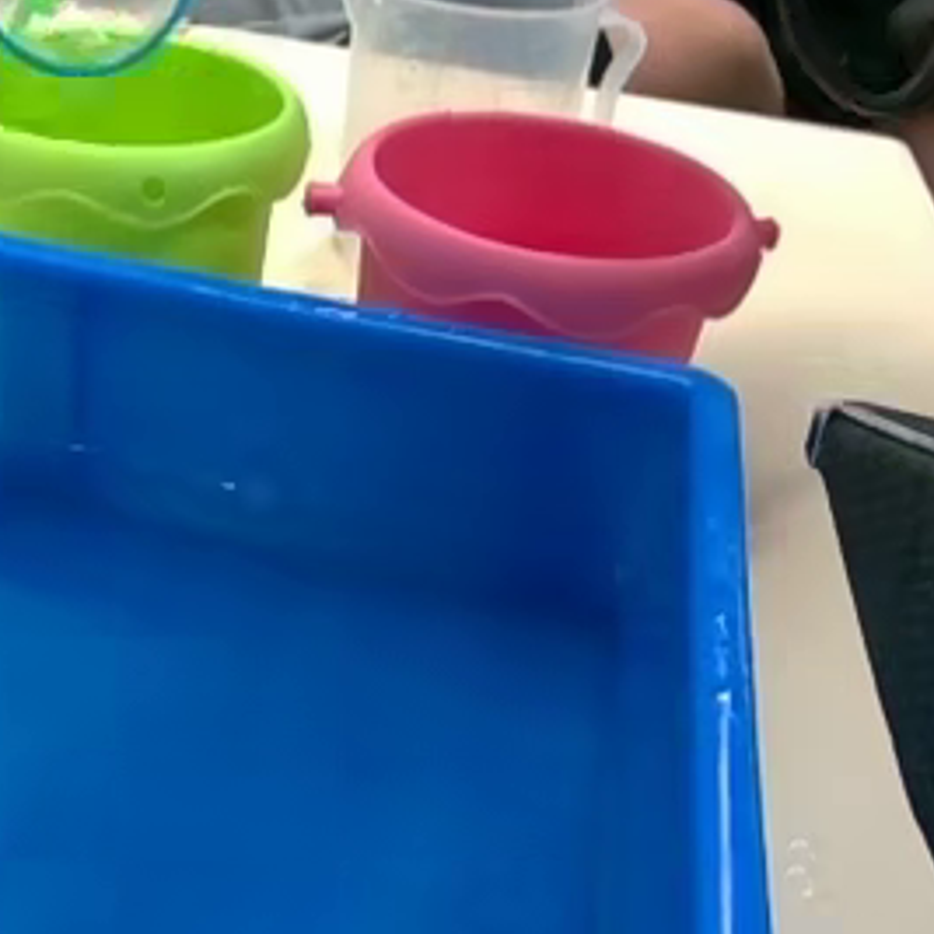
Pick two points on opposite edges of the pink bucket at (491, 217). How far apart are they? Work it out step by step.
Actual span ≈ 12.1 cm
Opposite edges: (313, 186), (761, 264)
Apparent span = sqrt((761 - 313)^2 + (264 - 186)^2) = 455 px
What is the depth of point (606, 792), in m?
0.29
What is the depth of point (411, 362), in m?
0.32
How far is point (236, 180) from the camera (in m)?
0.37
